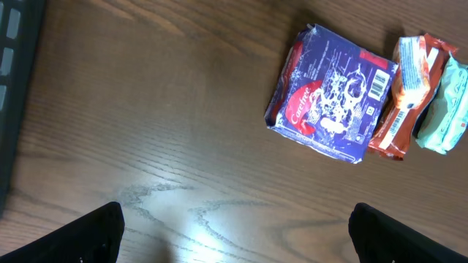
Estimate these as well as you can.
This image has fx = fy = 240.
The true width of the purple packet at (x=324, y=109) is 122 millimeters.
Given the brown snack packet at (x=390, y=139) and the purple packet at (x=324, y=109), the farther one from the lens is the brown snack packet.
